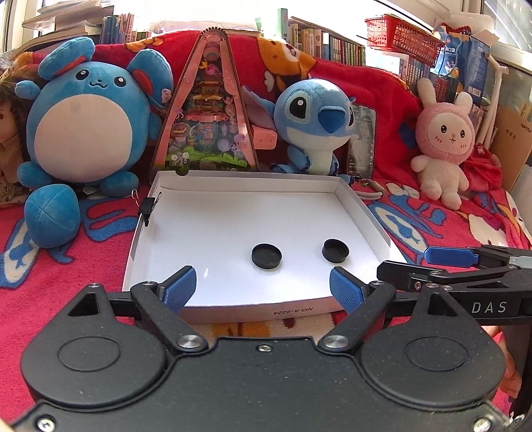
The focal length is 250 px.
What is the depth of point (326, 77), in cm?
44.9
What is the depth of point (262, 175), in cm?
38.3
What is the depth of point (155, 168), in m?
0.355
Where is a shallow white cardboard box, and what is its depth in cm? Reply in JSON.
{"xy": [209, 218], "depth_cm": 32.3}
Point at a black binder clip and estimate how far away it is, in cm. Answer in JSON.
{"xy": [148, 203], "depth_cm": 27.4}
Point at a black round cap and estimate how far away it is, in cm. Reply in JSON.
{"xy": [266, 257], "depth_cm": 27.6}
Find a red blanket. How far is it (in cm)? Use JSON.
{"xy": [67, 272], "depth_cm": 20.2}
